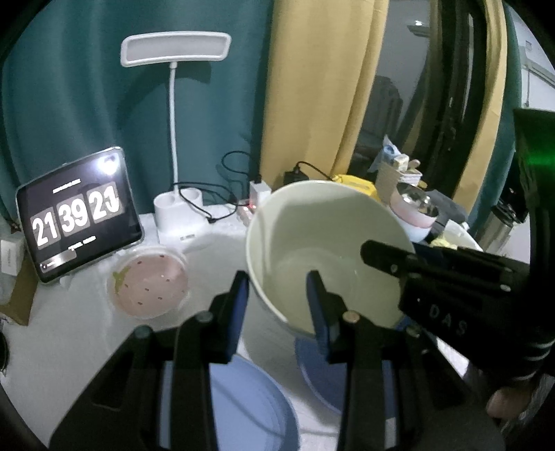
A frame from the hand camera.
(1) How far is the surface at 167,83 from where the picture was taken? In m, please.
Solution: ~0.246 m
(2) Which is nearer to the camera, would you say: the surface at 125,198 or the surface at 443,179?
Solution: the surface at 125,198
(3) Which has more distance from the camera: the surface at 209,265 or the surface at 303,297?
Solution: the surface at 209,265
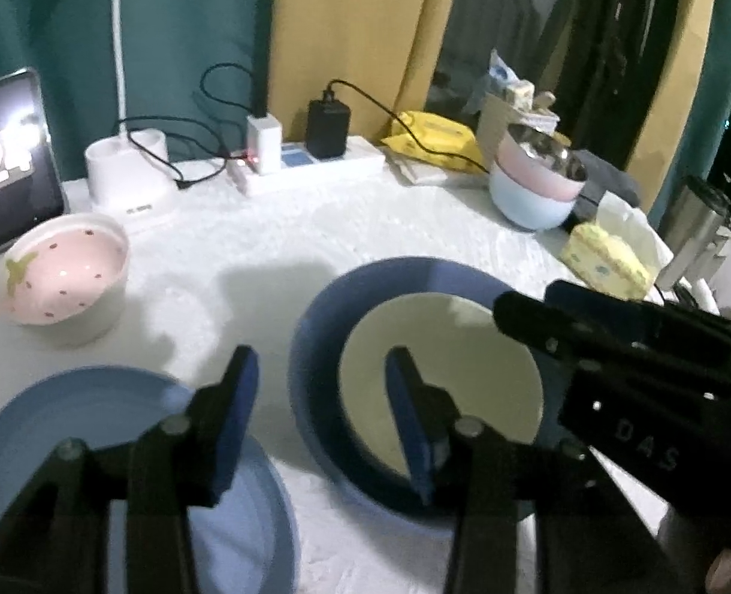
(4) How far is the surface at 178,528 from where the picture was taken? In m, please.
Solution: ~0.048 m
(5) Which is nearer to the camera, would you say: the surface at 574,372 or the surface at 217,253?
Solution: the surface at 574,372
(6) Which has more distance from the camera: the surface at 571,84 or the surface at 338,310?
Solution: the surface at 571,84
